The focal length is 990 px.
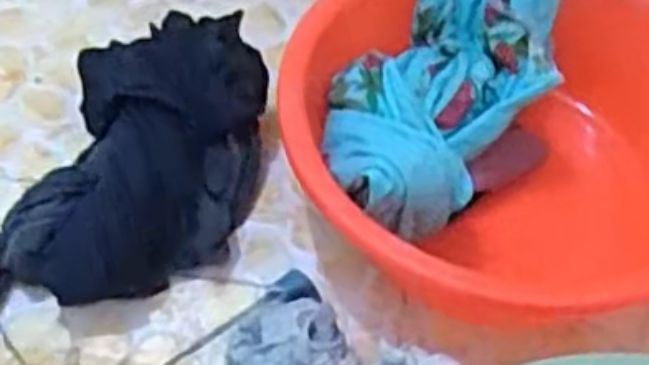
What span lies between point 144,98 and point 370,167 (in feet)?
0.707

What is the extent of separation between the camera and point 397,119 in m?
0.798

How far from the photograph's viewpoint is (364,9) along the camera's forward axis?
0.857m

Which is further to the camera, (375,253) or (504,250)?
(504,250)

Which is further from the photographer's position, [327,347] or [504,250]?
[504,250]

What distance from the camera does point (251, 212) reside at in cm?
88.1

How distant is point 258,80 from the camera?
88.8 cm

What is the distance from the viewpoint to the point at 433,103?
0.852 m

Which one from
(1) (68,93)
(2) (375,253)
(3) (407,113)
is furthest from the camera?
(1) (68,93)

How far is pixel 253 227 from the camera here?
876 millimetres

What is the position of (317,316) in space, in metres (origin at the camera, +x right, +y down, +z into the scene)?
(-0.005, 0.105, 0.780)

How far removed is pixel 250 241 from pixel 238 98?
0.418ft

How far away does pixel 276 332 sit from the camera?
777mm

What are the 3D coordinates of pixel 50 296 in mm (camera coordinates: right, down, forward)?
(-226, 94, 821)

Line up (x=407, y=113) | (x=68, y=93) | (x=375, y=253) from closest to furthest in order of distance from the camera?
(x=375, y=253) < (x=407, y=113) < (x=68, y=93)

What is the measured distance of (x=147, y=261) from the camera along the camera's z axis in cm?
78.5

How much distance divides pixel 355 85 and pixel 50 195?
268mm

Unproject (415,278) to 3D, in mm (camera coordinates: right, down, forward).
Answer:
(67, 70, 727)

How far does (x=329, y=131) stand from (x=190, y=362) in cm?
21.9

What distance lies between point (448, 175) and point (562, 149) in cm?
19.9

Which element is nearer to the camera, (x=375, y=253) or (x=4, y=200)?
(x=375, y=253)

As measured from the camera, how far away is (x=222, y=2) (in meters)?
1.034
